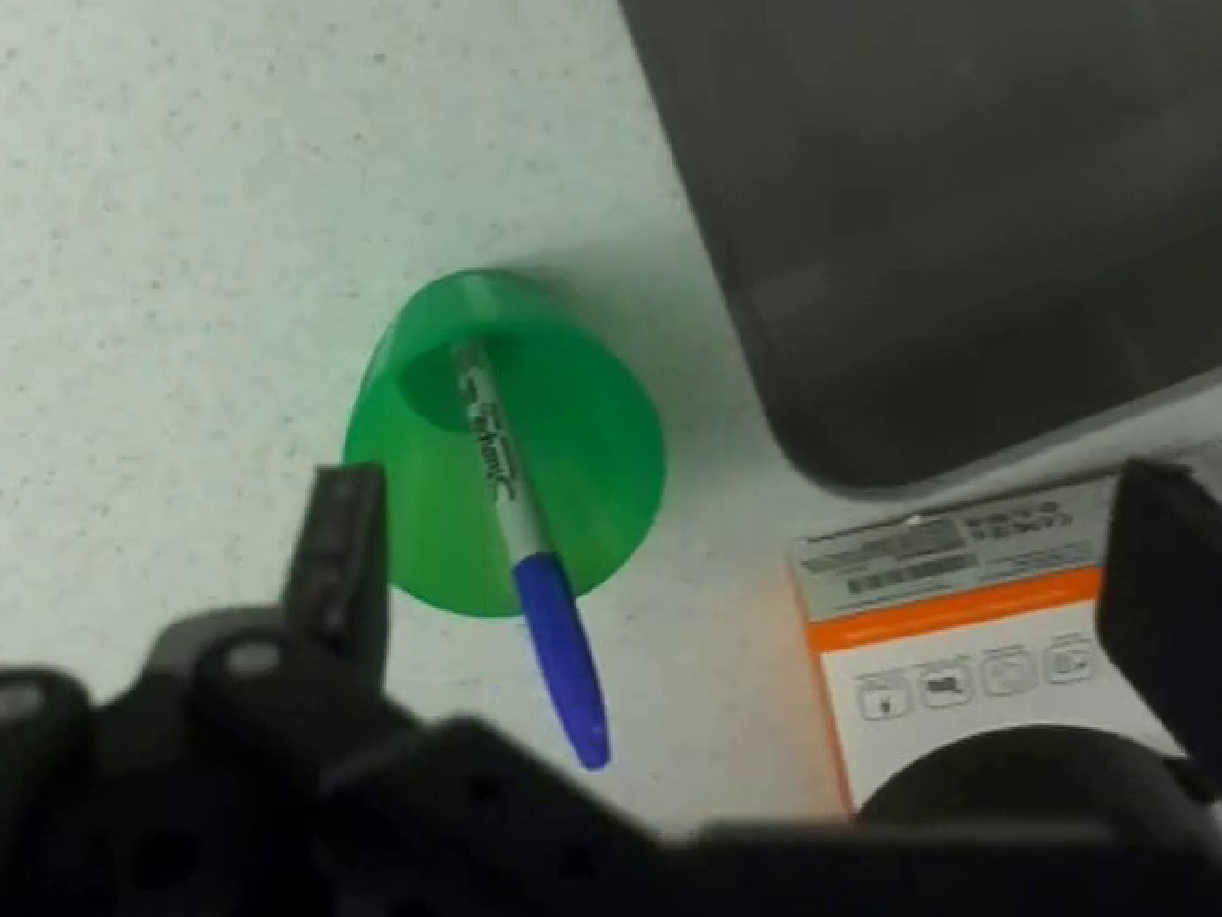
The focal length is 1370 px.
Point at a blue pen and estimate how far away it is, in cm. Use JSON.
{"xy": [548, 601], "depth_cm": 29.1}
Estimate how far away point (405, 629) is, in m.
0.432
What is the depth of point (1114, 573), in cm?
15.9
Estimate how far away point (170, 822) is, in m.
0.113
